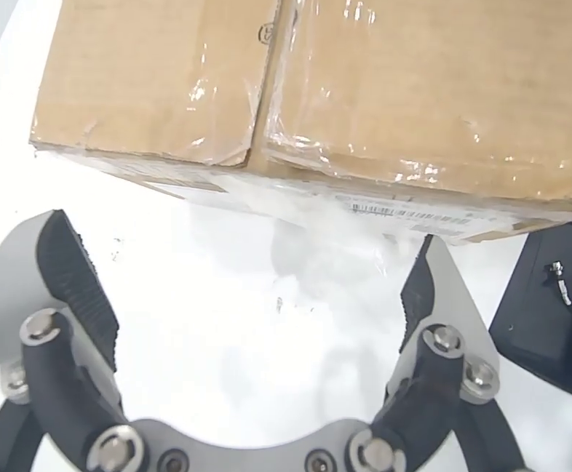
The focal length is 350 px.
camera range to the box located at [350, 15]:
138 millimeters
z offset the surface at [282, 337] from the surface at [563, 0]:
170 millimeters
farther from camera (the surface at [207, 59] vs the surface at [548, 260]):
The surface at [548, 260]
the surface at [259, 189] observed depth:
177 millimeters
